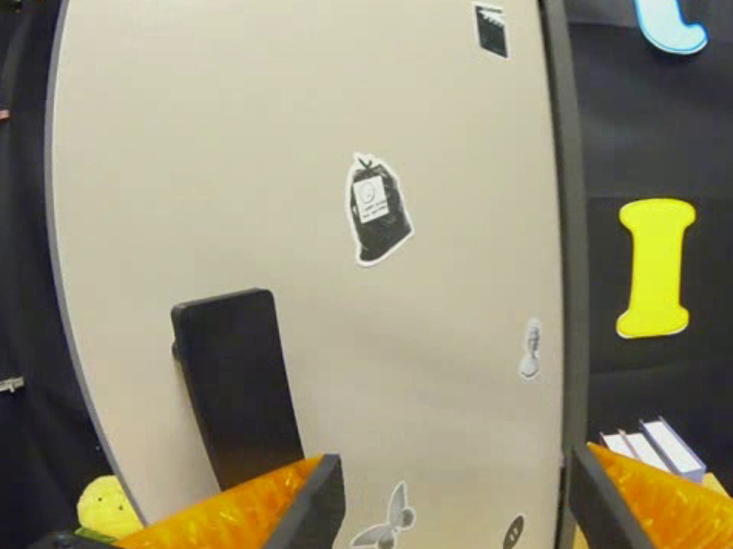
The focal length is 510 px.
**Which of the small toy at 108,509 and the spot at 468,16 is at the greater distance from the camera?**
small toy at 108,509

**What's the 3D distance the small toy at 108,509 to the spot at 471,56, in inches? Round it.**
36

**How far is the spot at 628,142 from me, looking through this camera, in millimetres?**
822

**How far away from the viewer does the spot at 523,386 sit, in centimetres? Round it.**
36

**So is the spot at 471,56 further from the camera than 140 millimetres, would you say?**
yes

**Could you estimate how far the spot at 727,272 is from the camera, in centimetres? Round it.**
83

